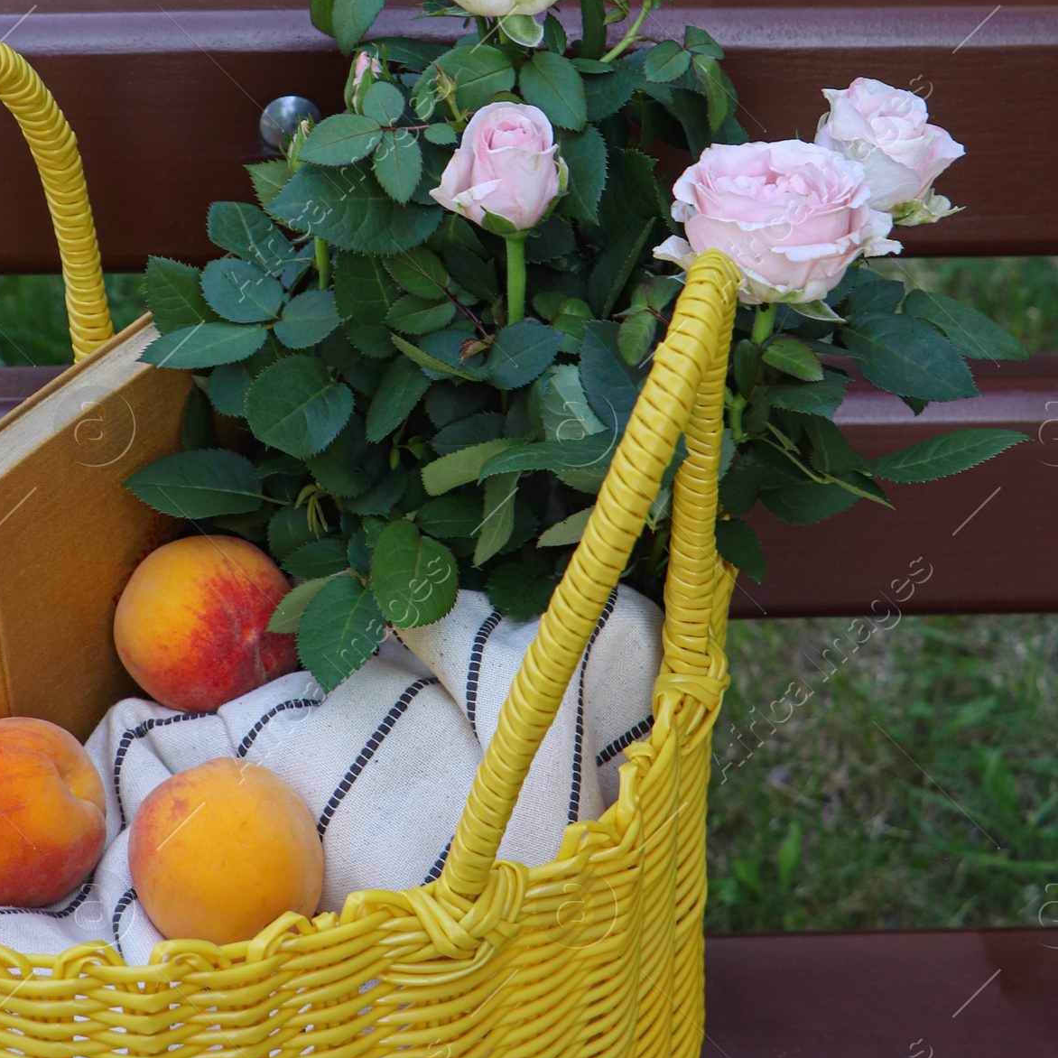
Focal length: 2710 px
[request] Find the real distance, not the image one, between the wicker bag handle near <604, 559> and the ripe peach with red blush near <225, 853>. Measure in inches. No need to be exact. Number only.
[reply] 8
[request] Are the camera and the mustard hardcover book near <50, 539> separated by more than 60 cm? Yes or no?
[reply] yes
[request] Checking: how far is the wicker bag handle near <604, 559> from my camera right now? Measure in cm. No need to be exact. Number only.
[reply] 87
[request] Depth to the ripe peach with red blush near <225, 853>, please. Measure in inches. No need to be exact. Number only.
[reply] 38
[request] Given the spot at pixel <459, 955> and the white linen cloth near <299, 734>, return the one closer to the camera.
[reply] spot at pixel <459, 955>
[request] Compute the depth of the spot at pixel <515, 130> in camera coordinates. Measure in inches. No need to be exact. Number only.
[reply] 37
